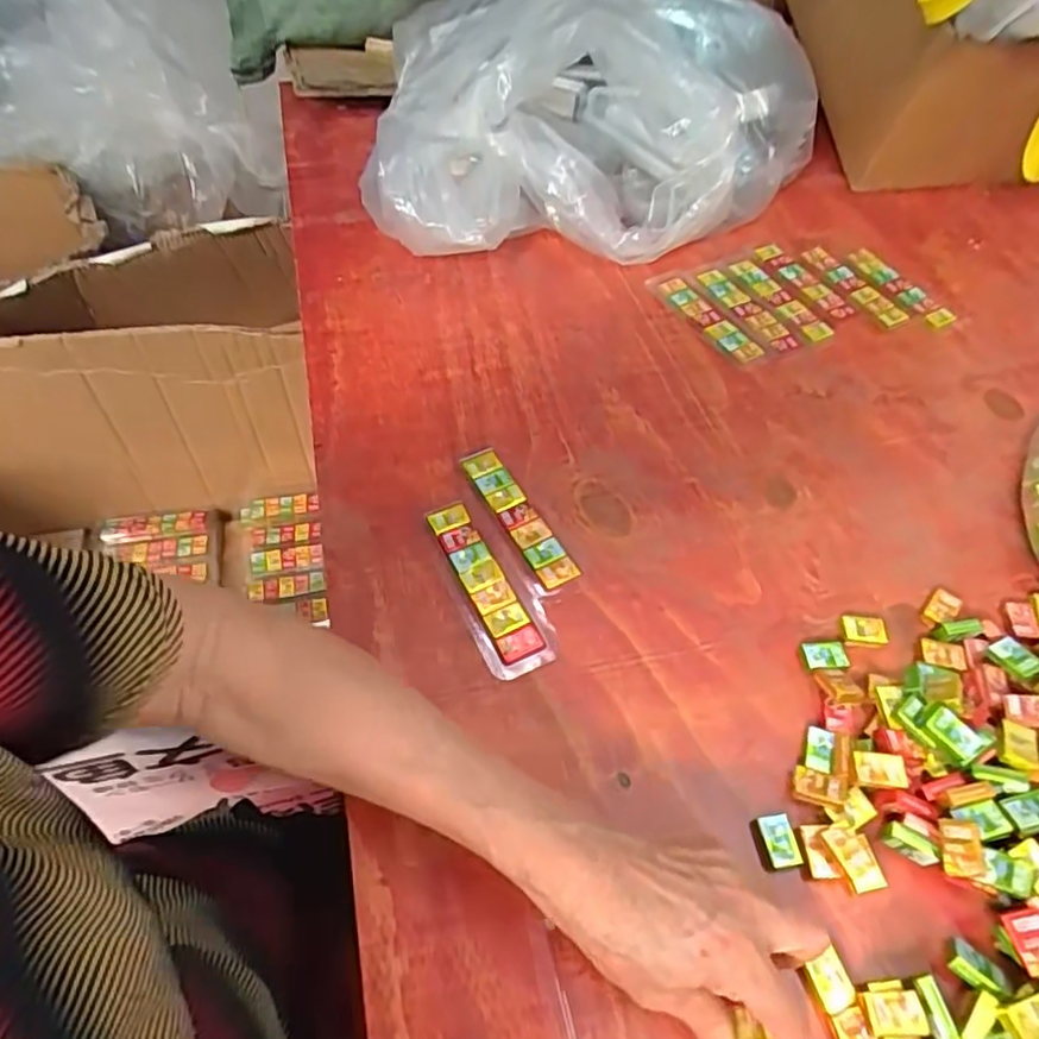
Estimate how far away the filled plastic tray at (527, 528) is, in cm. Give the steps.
Endpoints: (475, 452), (565, 585)
Real size ≈ 10.9 cm
Size in pixels = √((565 − 475)² + (585 − 452)²) = 161 px
Focal length ≈ 690 px
Distance from the camera = focal length × real size / size in pixels = 690 × 10.9 / 161 = 46.7 cm
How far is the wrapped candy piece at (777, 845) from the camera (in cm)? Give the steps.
Endpoints: (766, 814), (787, 870)
Real size ≈ 3.1 cm
Size in pixels = √((787 − 766)² + (870 − 814)²) = 60 px
Distance from the camera = focal length × real size / size in pixels = 690 × 3.1 / 60 = 35.6 cm
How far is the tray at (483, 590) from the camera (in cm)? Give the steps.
Endpoints: (452, 504), (529, 672)
Real size ≈ 11.8 cm
Size in pixels = √((529 − 452)² + (672 − 504)²) = 185 px
Distance from the camera = focal length × real size / size in pixels = 690 × 11.8 / 185 = 44.0 cm
